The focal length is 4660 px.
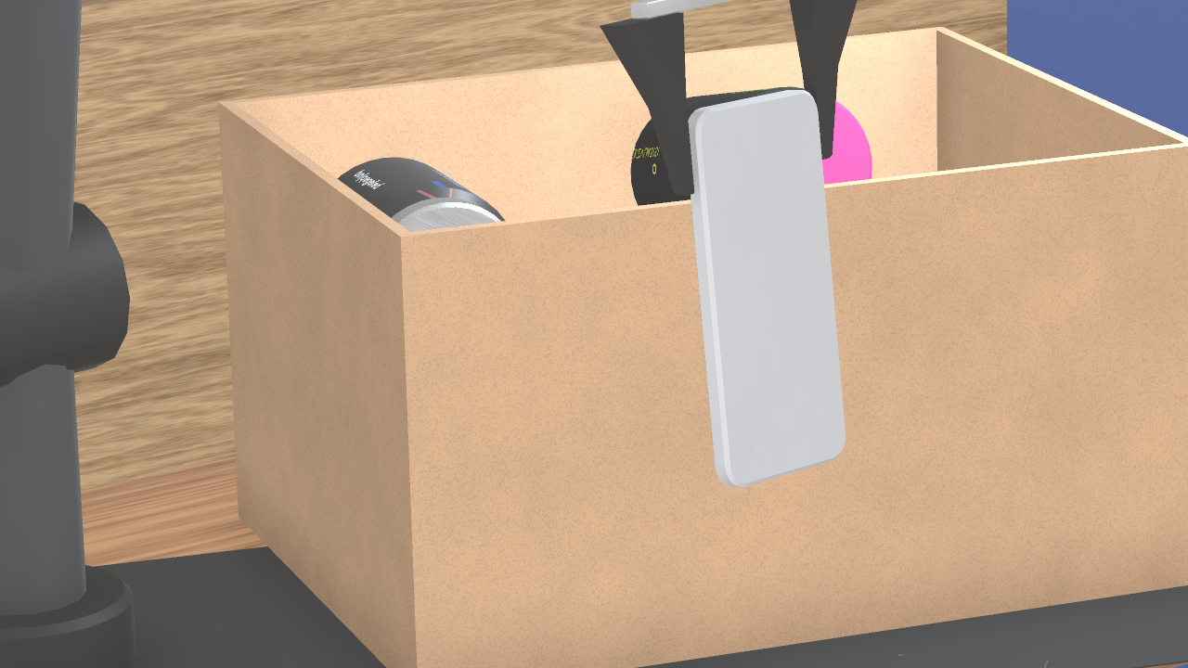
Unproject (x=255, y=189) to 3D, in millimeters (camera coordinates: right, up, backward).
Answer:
(-167, 71, -2306)

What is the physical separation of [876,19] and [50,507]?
0.947 m

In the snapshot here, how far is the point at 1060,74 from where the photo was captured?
7351mm

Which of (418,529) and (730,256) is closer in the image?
(730,256)

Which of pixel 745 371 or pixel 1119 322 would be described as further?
pixel 1119 322

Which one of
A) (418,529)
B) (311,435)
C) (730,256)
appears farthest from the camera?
(311,435)

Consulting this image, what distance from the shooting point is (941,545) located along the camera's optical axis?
2.217 m

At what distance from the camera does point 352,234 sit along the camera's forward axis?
215.5 centimetres

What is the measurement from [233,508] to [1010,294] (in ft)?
1.516

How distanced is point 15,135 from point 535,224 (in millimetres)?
237

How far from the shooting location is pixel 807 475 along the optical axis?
2.183 m

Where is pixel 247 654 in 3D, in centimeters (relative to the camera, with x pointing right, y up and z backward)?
(-16.4, -15.2, -220.8)

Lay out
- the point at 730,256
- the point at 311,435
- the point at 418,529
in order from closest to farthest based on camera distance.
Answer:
the point at 730,256 < the point at 418,529 < the point at 311,435

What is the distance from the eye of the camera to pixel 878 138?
2.480 metres

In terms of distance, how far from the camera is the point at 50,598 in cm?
216.8

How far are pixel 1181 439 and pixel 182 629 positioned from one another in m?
0.490

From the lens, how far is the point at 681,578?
217.3 cm

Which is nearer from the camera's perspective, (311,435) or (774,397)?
(774,397)

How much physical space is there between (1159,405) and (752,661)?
23.8 cm

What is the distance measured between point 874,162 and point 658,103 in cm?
78.7

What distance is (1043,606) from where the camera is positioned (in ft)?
7.365

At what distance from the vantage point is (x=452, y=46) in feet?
9.080

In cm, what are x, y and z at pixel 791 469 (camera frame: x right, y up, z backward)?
(7.5, -5.1, -176.5)
